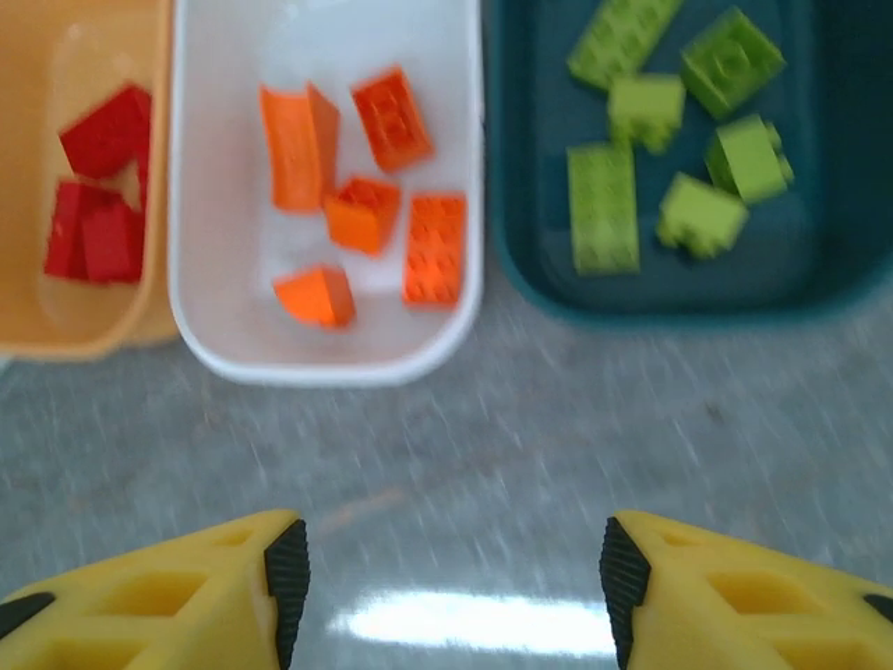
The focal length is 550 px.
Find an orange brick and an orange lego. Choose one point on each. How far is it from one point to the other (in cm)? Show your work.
Orange brick: pixel (360, 212), depth ≈ 29.1 cm
Orange lego: pixel (398, 136), depth ≈ 29.6 cm
Gap in the image plane ≈ 4.7 cm
Depth gap = 29.6 − 29.1 = 0.5 cm
Distance = √(gap in the image plane² + depth gap²) = √(4.7² + 0.5²) = 4.7 cm
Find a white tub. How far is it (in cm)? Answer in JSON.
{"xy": [233, 243], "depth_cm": 32.4}
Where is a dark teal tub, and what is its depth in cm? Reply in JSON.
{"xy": [814, 247], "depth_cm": 25.6}
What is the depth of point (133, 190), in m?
0.36
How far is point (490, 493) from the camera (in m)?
0.30
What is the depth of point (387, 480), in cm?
31.5
